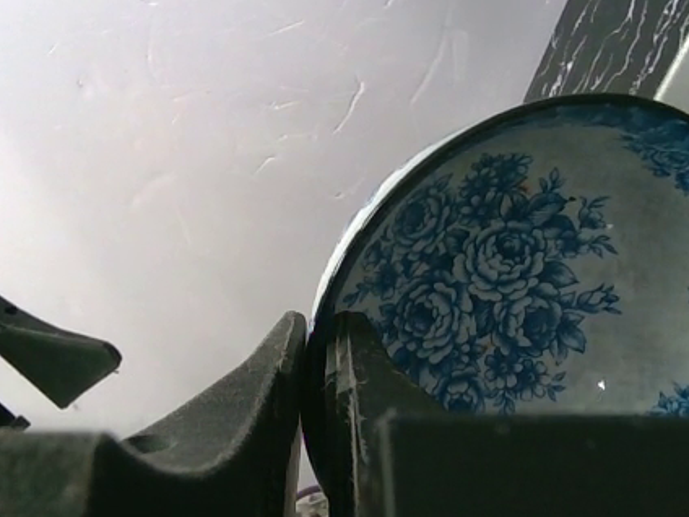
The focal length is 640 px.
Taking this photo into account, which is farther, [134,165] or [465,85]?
[134,165]

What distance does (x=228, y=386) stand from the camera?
95mm

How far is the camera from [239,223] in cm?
69.1

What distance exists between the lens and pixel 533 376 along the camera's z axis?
0.178 m

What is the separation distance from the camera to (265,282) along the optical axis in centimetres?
72.9

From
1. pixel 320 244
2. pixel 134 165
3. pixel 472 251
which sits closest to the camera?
pixel 472 251

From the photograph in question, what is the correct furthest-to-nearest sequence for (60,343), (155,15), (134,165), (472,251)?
1. (134,165)
2. (155,15)
3. (60,343)
4. (472,251)

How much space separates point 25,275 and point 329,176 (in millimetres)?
373

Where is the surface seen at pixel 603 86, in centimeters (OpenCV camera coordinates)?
(17.7, -11.7, 43.1)

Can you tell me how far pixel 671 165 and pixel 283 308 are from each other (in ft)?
2.036

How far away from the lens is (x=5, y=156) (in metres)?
0.658

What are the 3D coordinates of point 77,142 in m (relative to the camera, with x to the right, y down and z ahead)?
(-0.270, -0.118, 0.647)

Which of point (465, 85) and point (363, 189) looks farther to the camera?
point (363, 189)

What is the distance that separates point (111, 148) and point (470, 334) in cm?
56.6

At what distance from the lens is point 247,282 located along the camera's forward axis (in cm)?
73.0

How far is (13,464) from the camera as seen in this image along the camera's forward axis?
3.2 centimetres

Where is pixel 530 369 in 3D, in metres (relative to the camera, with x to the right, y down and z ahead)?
(0.052, 0.031, 0.177)

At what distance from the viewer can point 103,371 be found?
1.159 feet

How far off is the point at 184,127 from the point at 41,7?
163mm

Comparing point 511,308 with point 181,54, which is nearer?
point 511,308

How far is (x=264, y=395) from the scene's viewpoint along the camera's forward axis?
9.1cm

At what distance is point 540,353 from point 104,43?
0.550 meters

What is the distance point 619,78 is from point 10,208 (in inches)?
24.05
